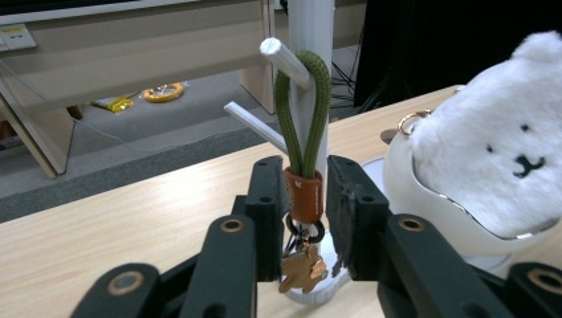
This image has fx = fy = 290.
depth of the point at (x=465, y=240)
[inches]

Around 8.2 inches.

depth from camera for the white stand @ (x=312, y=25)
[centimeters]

The white stand @ (x=312, y=25) sits about 12.3 centimeters away.

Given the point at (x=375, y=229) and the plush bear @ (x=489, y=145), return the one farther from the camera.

The plush bear @ (x=489, y=145) is farther.

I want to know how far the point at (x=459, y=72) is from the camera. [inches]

Roughly 44.0 inches from the viewpoint.

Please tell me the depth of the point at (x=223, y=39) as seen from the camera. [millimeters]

It's roughly 1415 millimeters from the lens.

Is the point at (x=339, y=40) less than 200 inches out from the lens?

yes

